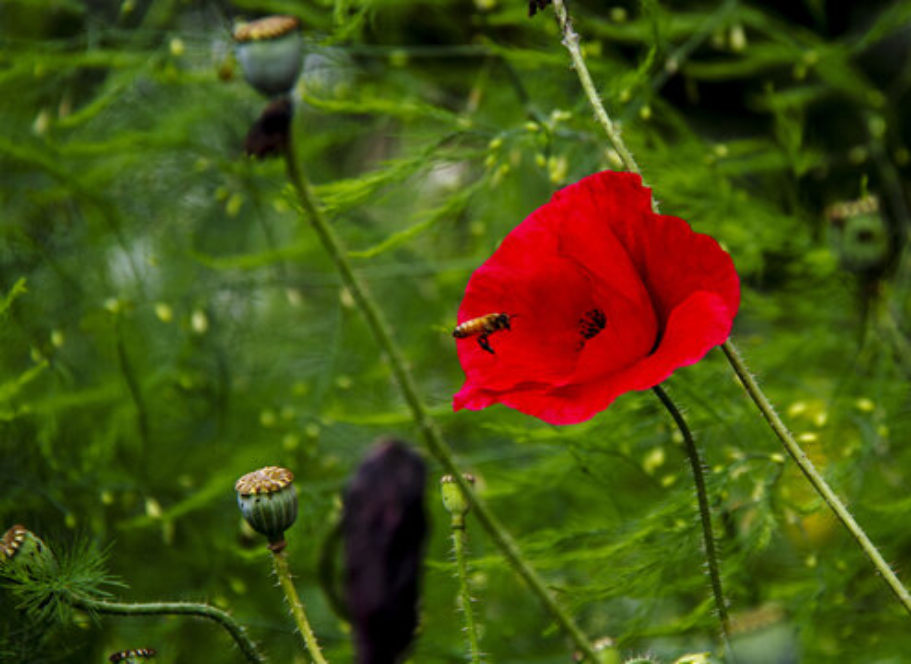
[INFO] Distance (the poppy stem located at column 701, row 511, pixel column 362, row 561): 9.3 centimeters.
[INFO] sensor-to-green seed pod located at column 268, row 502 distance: 35.4 centimeters.
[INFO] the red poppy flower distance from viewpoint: 40.7 centimeters.
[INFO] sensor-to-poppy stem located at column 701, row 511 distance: 36.6 centimeters.
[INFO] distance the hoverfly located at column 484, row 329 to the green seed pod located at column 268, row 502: 6.1 centimeters.
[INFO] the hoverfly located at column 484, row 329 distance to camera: 37.1 centimeters.
